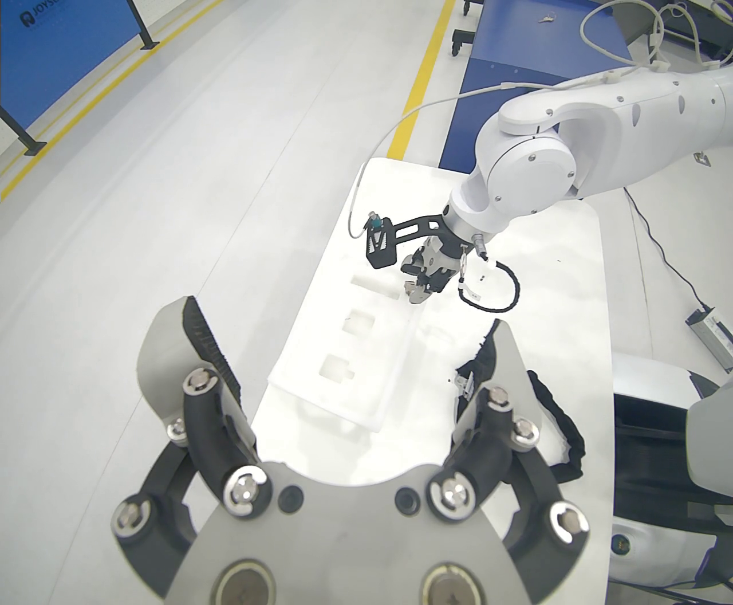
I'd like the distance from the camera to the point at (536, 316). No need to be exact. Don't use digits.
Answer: fifty-three centimetres
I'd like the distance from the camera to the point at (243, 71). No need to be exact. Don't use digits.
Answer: two hundred four centimetres
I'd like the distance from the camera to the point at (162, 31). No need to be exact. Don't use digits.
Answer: two hundred forty-eight centimetres
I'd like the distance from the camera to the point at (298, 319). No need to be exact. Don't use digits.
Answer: fifty centimetres
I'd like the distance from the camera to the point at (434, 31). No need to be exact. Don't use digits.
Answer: two hundred nineteen centimetres
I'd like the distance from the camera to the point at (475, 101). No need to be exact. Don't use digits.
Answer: sixty-one centimetres
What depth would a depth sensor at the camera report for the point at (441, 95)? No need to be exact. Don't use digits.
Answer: one hundred eighty centimetres
